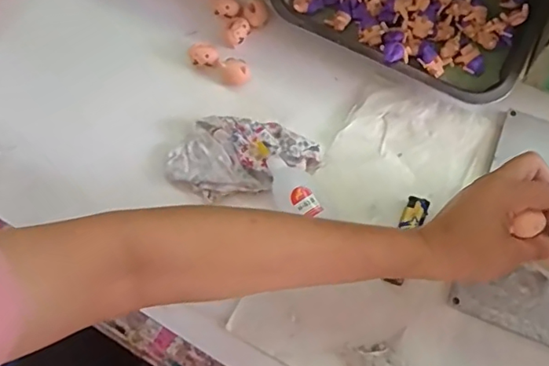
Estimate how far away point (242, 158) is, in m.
0.507
